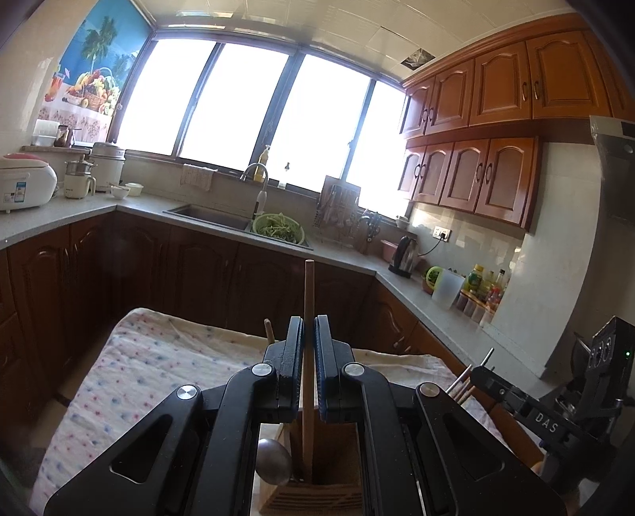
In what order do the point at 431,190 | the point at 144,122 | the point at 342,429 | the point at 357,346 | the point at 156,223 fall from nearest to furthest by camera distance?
the point at 342,429
the point at 156,223
the point at 357,346
the point at 431,190
the point at 144,122

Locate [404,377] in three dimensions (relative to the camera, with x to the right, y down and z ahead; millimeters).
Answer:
(229, 270, 489)

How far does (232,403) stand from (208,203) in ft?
5.412

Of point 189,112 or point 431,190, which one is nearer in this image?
point 431,190

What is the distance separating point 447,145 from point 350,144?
0.787 meters

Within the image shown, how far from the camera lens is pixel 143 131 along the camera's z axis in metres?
1.453

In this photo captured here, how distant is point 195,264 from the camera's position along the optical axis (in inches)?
43.71

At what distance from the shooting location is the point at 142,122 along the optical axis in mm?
1426

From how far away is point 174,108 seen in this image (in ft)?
4.766

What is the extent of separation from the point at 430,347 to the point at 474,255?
79.5 centimetres

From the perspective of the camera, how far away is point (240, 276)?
116.3 cm

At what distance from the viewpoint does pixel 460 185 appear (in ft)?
3.528

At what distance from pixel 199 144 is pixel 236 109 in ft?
1.274

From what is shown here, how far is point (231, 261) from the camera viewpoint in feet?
3.725

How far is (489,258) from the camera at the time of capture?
106.1 centimetres

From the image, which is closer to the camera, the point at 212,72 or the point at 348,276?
the point at 348,276

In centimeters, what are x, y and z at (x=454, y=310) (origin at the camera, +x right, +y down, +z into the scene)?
(69.5, 23.2, 97.6)

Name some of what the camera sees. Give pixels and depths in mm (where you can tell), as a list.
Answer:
- wooden utensil holder (318, 492)
- sink (210, 212): 1432 mm
- wooden stick-like utensil (308, 286)
- metal spoon bowl (273, 461): 116 mm
